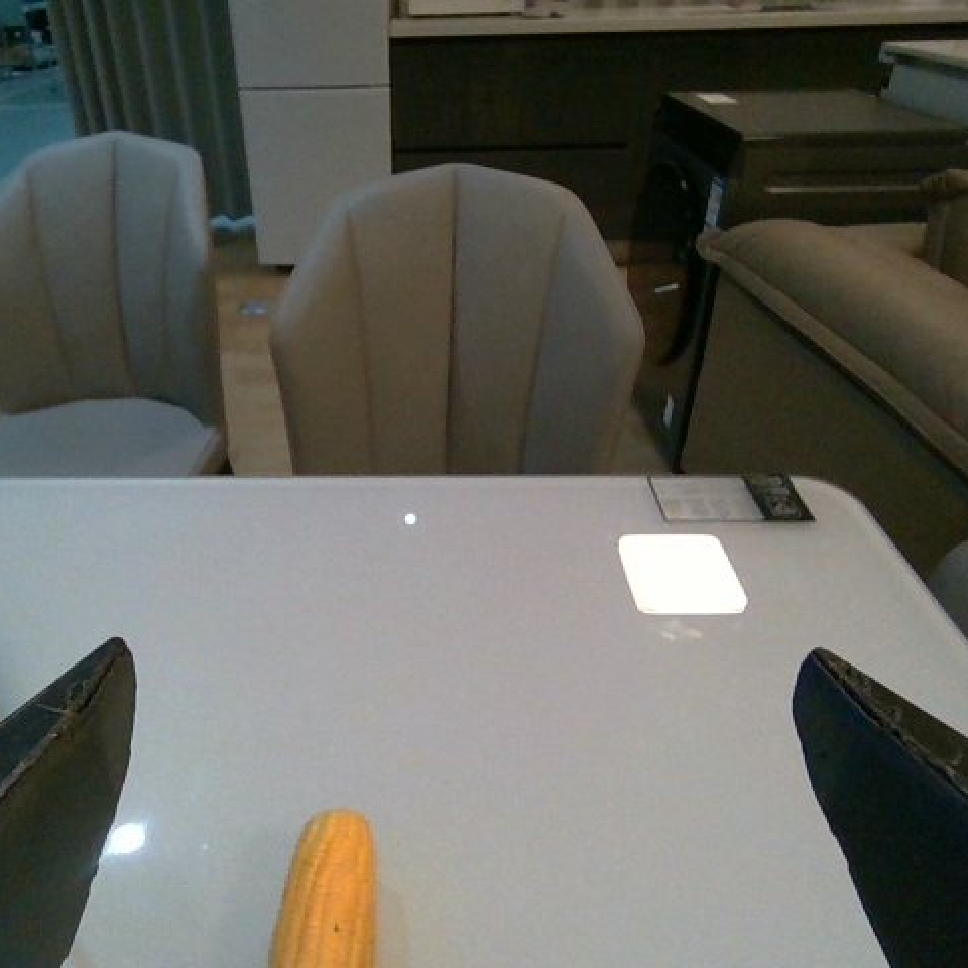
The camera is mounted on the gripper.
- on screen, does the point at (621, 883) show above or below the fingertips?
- below
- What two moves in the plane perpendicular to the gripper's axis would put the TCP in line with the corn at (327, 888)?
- left: 4.1 cm and down: 27.8 cm
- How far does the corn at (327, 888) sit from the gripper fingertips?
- 32.1 cm
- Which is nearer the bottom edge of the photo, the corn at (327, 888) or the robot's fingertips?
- the corn at (327, 888)
